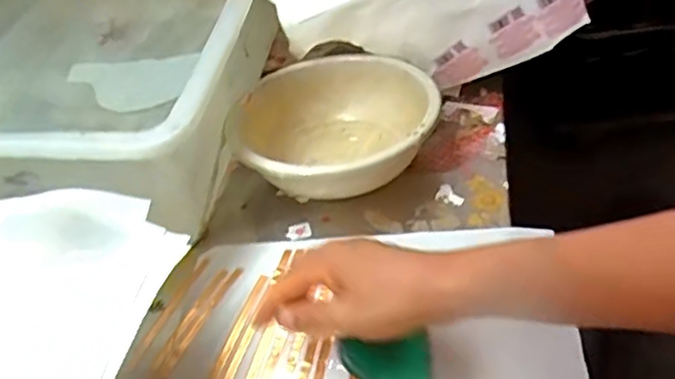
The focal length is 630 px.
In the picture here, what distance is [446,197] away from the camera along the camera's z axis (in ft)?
1.806

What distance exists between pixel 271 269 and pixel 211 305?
0.055 meters

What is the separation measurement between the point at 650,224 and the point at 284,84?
1.292 ft

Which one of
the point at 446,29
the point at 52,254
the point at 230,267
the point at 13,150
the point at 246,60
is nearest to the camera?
the point at 52,254

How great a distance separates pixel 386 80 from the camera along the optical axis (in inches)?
24.43

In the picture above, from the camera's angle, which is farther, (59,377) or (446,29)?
(446,29)

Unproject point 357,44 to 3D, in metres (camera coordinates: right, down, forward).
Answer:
(0.020, -0.145, 0.626)

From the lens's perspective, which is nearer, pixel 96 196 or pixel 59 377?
pixel 59 377

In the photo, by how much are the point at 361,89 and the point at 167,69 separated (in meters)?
0.194

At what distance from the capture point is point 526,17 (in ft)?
1.945

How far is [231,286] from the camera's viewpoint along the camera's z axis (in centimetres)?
50.5

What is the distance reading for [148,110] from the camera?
0.597 m

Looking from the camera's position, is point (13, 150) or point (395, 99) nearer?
point (13, 150)

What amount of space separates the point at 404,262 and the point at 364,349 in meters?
0.058

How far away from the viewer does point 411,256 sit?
370 millimetres

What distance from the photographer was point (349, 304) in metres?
0.370

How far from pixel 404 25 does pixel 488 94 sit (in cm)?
12.1

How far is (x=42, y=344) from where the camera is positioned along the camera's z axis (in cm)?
34.9

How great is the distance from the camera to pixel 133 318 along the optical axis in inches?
14.51

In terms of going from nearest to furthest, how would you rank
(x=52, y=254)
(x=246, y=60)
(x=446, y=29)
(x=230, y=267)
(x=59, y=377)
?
(x=59, y=377)
(x=52, y=254)
(x=230, y=267)
(x=446, y=29)
(x=246, y=60)

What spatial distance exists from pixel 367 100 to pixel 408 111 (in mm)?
44

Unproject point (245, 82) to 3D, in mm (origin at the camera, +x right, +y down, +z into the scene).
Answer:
(-96, -111, 654)

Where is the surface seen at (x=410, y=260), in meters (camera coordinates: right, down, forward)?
(0.043, 0.041, 0.368)
